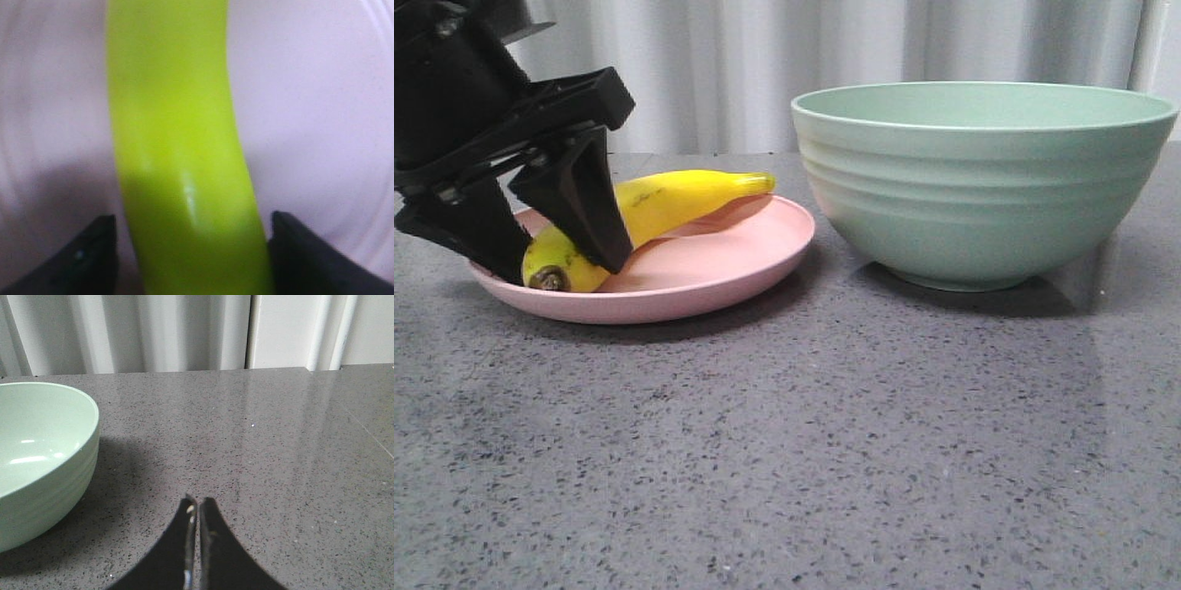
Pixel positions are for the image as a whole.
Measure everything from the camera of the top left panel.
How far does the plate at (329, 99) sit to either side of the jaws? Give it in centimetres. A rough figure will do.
6 centimetres right

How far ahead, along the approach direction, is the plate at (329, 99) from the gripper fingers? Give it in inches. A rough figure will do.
around 2 inches

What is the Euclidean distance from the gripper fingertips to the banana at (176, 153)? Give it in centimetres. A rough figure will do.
around 4 centimetres

